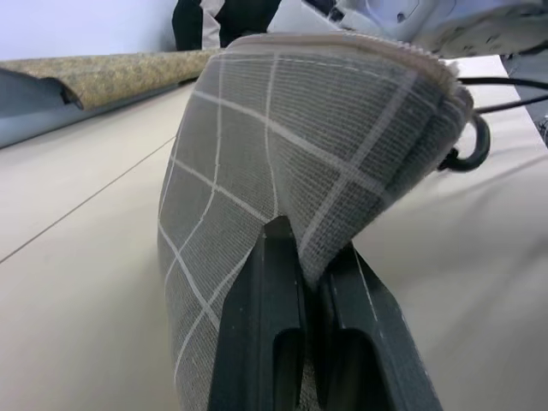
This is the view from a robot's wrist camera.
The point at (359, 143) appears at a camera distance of sixty-six millimetres.
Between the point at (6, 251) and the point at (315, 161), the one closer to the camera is the point at (315, 161).
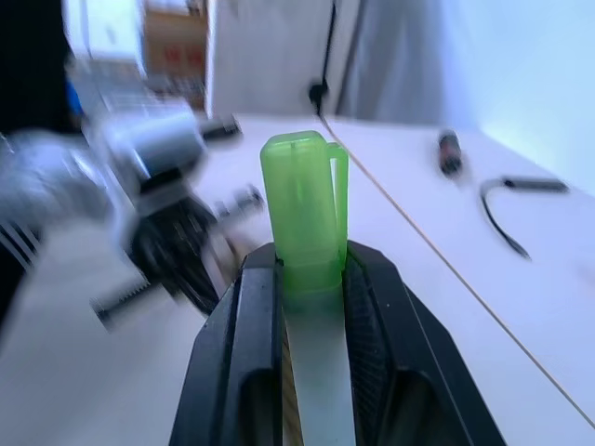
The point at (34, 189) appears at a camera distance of two hundred forty-six millimetres.
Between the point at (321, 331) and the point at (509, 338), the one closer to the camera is the point at (321, 331).
